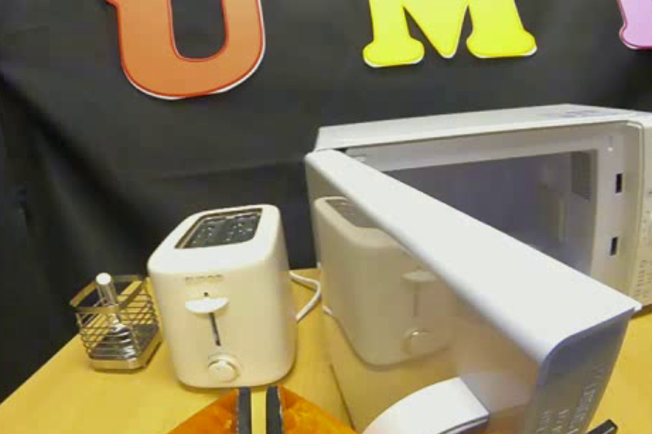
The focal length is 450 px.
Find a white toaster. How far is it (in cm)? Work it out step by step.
Location: (219, 294)
Edge pixels: (160, 310), (289, 289)
Size in pixels = √((289 − 160)² + (310 − 289)²) = 131 px
Actual size ≈ 12.0 cm
Distance from the camera = focal length × actual size / size in pixels = 450 × 12.0 / 131 = 41.2 cm
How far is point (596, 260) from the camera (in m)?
0.374
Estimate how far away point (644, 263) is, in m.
0.343
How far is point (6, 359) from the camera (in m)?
0.709
